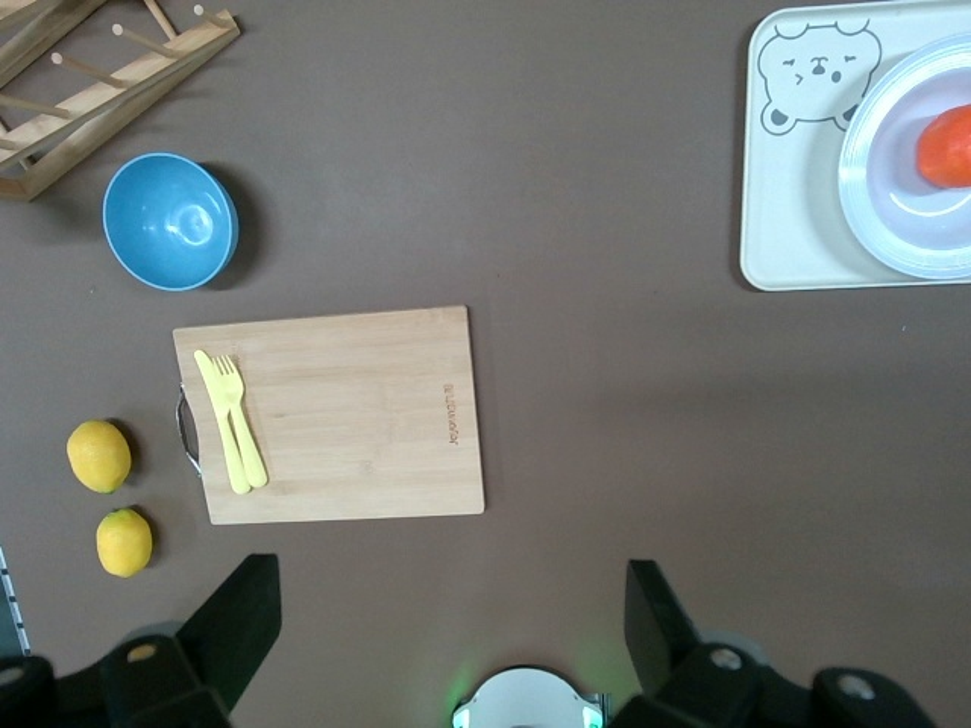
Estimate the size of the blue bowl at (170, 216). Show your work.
Actual size ≈ 13.1 cm
Opposite edges: (124, 266), (213, 177)
Size in pixels = √((213 - 124)² + (266 - 177)²) = 126 px
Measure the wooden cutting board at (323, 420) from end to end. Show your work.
Actual size ≈ 32.6 cm
Opposite edges: (195, 430), (475, 409)
Size in pixels = √((475 - 195)² + (430 - 409)²) = 281 px
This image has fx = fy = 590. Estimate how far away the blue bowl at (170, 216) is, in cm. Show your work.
Depth = focal length · actual size / size in pixels = 590 · 13.1 / 126 = 61.3 cm
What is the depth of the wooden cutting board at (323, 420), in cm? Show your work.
Depth = focal length · actual size / size in pixels = 590 · 32.6 / 281 = 68.4 cm
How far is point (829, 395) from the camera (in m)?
0.637
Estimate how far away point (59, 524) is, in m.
0.729
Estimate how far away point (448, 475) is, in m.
0.673
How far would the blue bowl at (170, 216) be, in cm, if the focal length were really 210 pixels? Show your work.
Depth = focal length · actual size / size in pixels = 210 · 13.1 / 126 = 21.8 cm
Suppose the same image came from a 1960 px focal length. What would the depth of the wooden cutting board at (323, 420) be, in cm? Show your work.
Depth = focal length · actual size / size in pixels = 1960 · 32.6 / 281 = 227.4 cm
